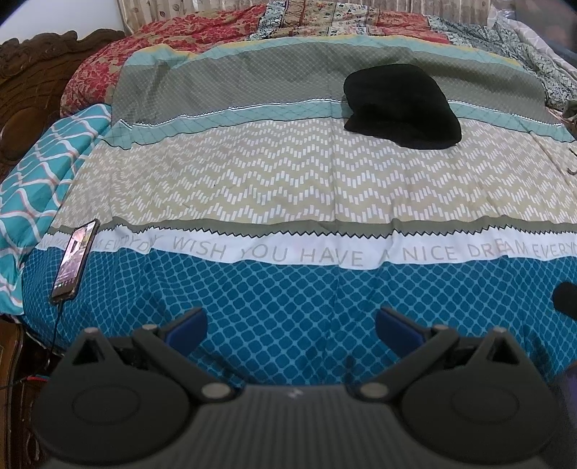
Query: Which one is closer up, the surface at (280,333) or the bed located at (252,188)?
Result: the surface at (280,333)
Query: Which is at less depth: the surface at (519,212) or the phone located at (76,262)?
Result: the surface at (519,212)
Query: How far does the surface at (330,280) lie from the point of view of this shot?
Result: roughly 9.5 inches
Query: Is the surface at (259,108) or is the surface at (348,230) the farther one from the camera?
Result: the surface at (259,108)
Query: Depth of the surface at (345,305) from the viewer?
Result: roughly 8.8 inches
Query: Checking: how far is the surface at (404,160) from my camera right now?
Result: roughly 13.4 inches
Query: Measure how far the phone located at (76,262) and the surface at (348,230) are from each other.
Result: roughly 15.7 inches
